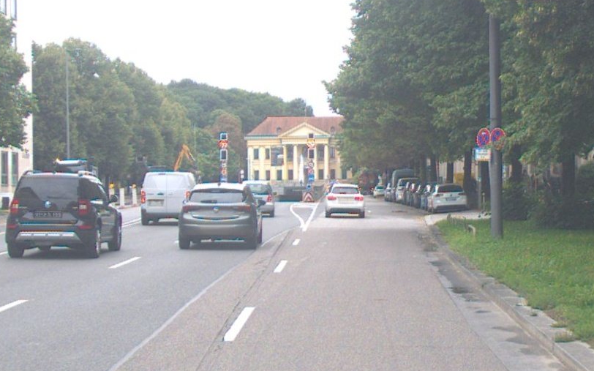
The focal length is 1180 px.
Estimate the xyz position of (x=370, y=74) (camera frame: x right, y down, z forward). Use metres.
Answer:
(2.05, -2.93, 32.66)

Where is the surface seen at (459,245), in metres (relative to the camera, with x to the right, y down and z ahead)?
(3.46, 1.21, 25.06)

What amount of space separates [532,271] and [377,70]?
1642 cm

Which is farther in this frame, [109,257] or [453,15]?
[453,15]

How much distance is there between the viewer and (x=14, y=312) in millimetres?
14027

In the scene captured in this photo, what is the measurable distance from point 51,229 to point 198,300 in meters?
7.91

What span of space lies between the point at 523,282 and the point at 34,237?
1069 centimetres

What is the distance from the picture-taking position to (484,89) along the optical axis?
28177 millimetres

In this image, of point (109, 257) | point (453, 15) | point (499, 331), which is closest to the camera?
point (499, 331)

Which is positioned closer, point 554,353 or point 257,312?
point 554,353

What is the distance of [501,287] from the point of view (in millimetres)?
16064

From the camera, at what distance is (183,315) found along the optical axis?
13.8 m

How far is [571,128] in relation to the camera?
19.7m

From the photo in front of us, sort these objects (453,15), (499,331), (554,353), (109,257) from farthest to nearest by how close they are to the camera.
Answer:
1. (453,15)
2. (109,257)
3. (499,331)
4. (554,353)

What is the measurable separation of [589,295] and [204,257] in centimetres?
1262

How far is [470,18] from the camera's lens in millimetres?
29923

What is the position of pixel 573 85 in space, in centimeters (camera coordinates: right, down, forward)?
(418, -145, 1766)

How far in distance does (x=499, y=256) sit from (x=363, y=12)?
1497 centimetres

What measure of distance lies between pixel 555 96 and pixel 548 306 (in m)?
6.95

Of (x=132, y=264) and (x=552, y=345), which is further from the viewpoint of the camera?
(x=132, y=264)

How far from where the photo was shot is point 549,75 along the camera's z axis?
63.2ft

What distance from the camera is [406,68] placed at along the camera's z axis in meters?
32.0

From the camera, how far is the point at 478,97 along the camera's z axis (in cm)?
2812
